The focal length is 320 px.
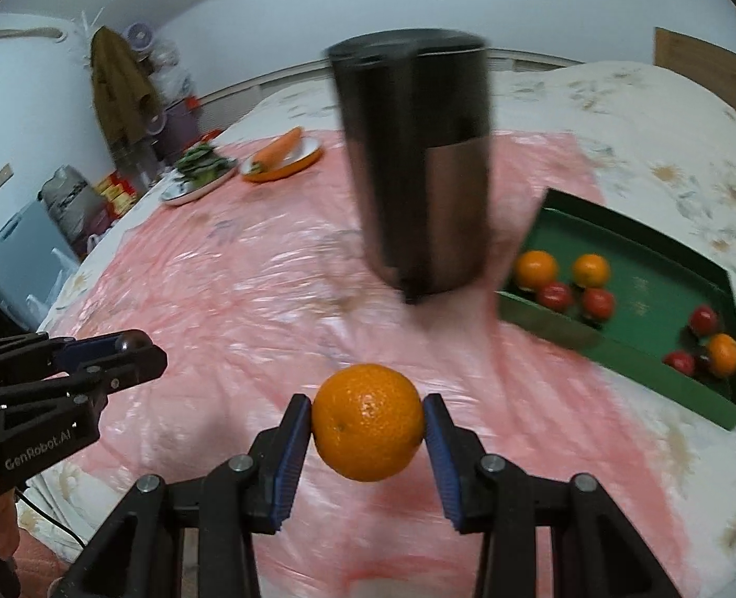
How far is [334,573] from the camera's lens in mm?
139

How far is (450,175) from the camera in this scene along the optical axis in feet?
0.737

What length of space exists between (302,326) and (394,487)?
0.535 feet

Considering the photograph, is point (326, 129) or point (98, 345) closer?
point (98, 345)

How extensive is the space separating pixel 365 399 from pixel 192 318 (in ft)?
0.952

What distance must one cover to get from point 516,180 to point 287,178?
14.67 inches

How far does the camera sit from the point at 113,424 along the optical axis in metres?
0.226

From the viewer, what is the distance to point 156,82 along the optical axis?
4.620ft

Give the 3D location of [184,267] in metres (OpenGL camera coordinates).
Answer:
(-0.257, 0.048, -0.397)

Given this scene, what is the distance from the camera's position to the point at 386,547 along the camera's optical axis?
147 mm

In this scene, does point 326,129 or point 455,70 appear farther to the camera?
point 326,129

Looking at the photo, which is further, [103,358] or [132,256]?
[132,256]

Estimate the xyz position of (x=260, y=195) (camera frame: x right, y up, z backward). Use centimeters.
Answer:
(-17.7, 17.2, -49.4)

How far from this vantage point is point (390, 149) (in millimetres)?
159

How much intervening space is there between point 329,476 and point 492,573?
0.167m

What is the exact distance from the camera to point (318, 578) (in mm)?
138

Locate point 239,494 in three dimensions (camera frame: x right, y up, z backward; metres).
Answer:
(-0.030, -0.045, -0.060)

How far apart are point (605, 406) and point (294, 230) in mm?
383

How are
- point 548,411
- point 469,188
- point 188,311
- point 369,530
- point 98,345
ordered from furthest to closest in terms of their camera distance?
1. point 188,311
2. point 469,188
3. point 548,411
4. point 369,530
5. point 98,345

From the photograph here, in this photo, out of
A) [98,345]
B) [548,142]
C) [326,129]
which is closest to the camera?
[98,345]

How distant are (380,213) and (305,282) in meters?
0.152

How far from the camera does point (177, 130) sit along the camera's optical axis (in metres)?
1.701

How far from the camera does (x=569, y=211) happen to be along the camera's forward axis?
0.349 metres
